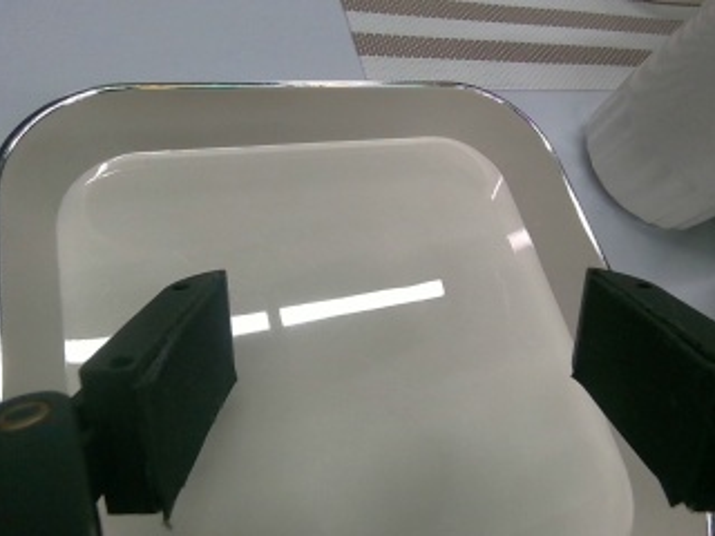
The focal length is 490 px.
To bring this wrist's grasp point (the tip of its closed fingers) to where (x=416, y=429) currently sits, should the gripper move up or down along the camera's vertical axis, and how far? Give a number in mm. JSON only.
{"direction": "down", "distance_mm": 36}

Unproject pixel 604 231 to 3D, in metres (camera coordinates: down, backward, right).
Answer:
(-0.014, -0.181, 0.093)

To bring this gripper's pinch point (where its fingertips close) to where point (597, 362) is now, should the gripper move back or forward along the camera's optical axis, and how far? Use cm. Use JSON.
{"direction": "back", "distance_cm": 2.4}

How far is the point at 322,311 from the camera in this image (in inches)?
5.27

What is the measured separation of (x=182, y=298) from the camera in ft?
0.263

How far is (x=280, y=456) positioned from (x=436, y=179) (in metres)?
0.098

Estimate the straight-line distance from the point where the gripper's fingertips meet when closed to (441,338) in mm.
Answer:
33

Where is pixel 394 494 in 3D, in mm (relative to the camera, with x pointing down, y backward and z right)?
(57, -121, 9)

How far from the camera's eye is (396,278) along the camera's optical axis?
0.473 feet

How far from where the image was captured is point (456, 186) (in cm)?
16.2

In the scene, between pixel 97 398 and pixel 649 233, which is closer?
pixel 97 398

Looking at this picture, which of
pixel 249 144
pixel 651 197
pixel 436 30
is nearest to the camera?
pixel 249 144

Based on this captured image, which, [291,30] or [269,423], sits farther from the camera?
[291,30]

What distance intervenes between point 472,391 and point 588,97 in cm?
14.9

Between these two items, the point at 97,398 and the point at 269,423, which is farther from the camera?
the point at 269,423

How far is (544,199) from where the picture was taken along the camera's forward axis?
0.157 m

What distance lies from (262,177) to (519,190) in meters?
0.085

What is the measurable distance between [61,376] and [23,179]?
0.044 metres

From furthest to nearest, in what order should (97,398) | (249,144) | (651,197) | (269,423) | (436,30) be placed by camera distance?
(436,30) → (651,197) → (249,144) → (269,423) → (97,398)

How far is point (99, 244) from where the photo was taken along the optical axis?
0.121 metres

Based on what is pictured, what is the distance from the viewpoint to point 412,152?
161mm

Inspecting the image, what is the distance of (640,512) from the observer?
0.133 m

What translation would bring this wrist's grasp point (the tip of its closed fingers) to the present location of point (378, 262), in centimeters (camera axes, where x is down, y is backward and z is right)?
(-0.9, -3.1, -0.4)

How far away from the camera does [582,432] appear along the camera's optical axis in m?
0.141

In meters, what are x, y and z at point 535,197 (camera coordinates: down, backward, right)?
(-0.023, -0.159, 0.058)

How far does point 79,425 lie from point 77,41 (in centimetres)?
13.4

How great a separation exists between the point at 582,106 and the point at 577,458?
14.6 cm
